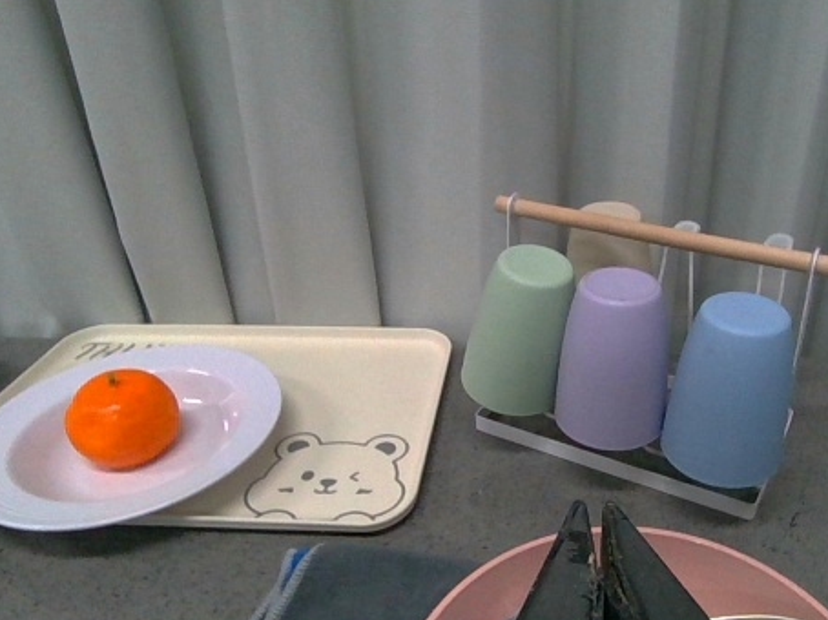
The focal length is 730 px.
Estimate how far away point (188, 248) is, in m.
0.675
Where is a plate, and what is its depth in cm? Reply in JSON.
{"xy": [22, 475], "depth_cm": 52.8}
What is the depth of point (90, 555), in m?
0.483
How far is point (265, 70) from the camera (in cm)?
56.6
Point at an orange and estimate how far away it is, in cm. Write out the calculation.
Pixel: (123, 416)
Edge pixels: (86, 382), (160, 455)
Size in pixels = sqrt((160 - 86)^2 + (455 - 382)^2) = 104 px
Physical size ≈ 7.6 cm
Depth = focal length * physical size / size in pixels = 730 * 7.6 / 104 = 53.3 cm
